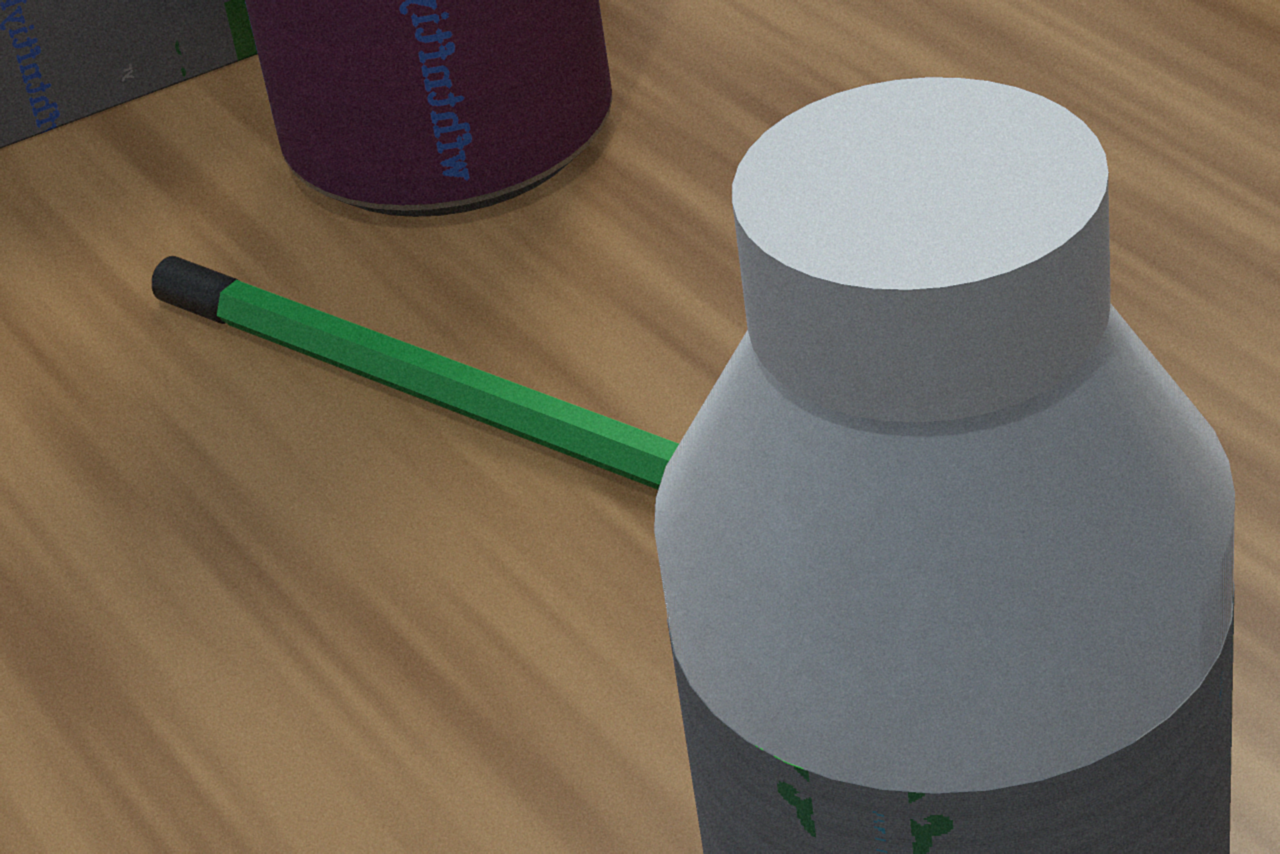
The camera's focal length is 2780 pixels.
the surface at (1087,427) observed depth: 22.4 centimetres
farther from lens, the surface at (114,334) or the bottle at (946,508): The surface at (114,334)
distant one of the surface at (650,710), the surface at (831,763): The surface at (650,710)
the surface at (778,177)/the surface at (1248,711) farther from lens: The surface at (1248,711)
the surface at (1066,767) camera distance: 23.1 centimetres
